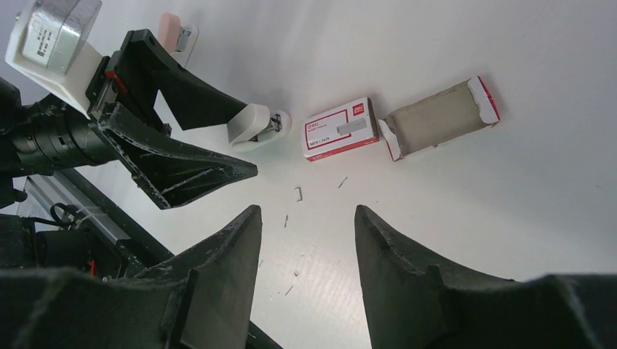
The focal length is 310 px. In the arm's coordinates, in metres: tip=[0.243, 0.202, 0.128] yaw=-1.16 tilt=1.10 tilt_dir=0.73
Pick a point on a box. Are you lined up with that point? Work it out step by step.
Box: at (339, 130)
Where the gripper would land, going straight down: (387, 210)
Gap right in the picture ≈ -0.034 m
Gap up in the picture ≈ 0.067 m
Picture right, in the arm's axes = (cos(yaw), sin(yaw)) = (cos(-1.16), sin(-1.16)) = (0.399, -0.917)
Picture up, in the arm's axes = (-sin(yaw), cos(yaw)) = (0.917, 0.399)
Move = gap right · picture right + gap up · picture up = -0.034 · (0.399, -0.917) + 0.067 · (0.917, 0.399) = (0.048, 0.058) m
Target = tip + move = (0.243, 0.202) + (0.048, 0.058) = (0.291, 0.260) m
Length of the move = √(0.048² + 0.058²) = 0.075 m
Lined up (within 0.02 m)? 0.075 ≥ 0.02, so no
